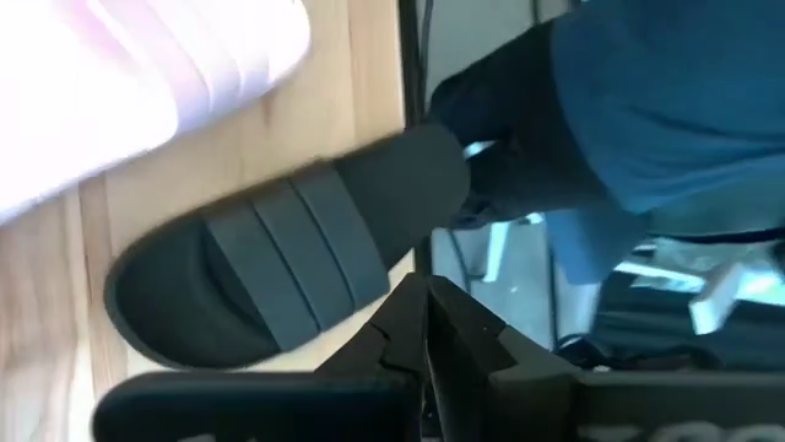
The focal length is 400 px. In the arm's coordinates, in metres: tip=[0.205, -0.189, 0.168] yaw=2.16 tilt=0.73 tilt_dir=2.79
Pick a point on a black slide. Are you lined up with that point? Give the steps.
Black slide: pixel (263, 268)
Where the gripper would land if lowered straight down: (274, 272)
Offset right in the picture ≈ -0.006 m
Offset up in the picture ≈ 0.003 m
Picture right, in the arm's axes = (cos(yaw), sin(yaw)) = (cos(2.16), sin(2.16)) = (-0.556, 0.831)
Picture up, in the arm's axes = (-sin(yaw), cos(yaw)) = (-0.831, -0.556)
Move = offset right * picture right + offset up * picture up = -0.006 * (-0.556, 0.831) + 0.003 * (-0.831, -0.556) = (0.001, -0.007) m
New position = tip + move = (0.205, -0.189) + (0.001, -0.007) = (0.206, -0.196) m
Length of the move = sqrt(0.001^2 + (-0.007)^2) = 0.007 m
Lined up (within 0.02 m)? 0.007 < 0.02, so yes
